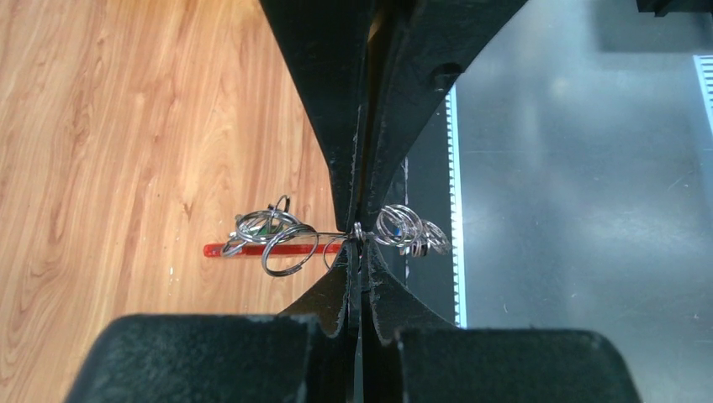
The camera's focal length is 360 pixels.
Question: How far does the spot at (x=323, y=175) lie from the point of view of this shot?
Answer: About 46 centimetres

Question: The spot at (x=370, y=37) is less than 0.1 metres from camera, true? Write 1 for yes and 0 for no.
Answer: 1

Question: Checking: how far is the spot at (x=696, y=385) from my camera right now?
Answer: About 39 centimetres

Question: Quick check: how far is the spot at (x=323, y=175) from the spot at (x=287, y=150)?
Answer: About 6 centimetres

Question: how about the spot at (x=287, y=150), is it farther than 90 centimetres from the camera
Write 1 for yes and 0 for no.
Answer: 0

